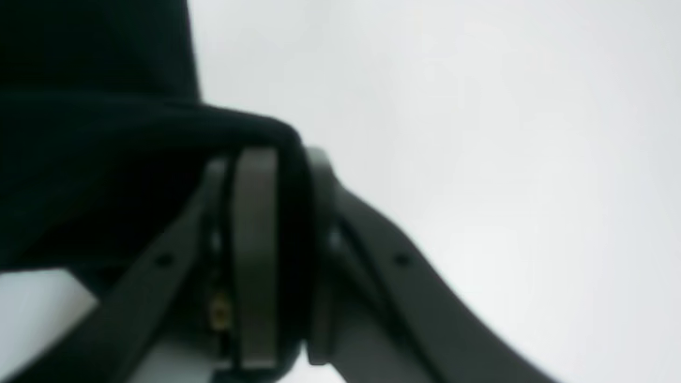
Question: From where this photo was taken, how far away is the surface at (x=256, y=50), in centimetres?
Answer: roughly 23.1 cm

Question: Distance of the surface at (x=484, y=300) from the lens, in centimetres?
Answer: roughly 24.8 cm

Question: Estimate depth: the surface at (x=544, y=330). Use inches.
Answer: roughly 10.1 in

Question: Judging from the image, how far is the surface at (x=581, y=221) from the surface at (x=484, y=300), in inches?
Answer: roughly 2.7 in

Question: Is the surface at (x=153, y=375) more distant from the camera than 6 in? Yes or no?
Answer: no

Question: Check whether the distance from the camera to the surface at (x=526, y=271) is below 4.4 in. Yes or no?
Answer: no

